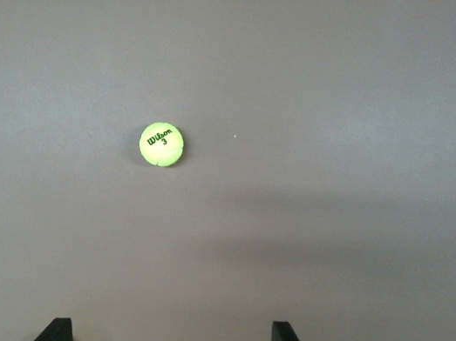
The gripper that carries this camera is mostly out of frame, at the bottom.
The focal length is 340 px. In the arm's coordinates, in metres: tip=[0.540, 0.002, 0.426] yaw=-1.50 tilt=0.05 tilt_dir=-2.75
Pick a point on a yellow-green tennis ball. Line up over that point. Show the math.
Yellow-green tennis ball: pixel (160, 143)
Spot straight below the gripper: (184, 215)
Error right in the picture ≈ -0.032 m
Error up in the picture ≈ 0.120 m
Picture right, in the arm's axes = (cos(yaw), sin(yaw)) = (cos(-1.50), sin(-1.50)) = (0.071, -0.997)
Picture up, in the arm's axes = (-sin(yaw), cos(yaw)) = (0.997, 0.071)
Move = error right · picture right + error up · picture up = -0.032 · (0.071, -0.997) + 0.120 · (0.997, 0.071) = (0.117, 0.040) m
Target = tip + move = (0.540, 0.002) + (0.117, 0.040) = (0.657, 0.042) m
Length of the move = √(0.117² + 0.040²) = 0.124 m
Lined up to begin with (within 0.02 m)? 0.124 ≥ 0.02, so no
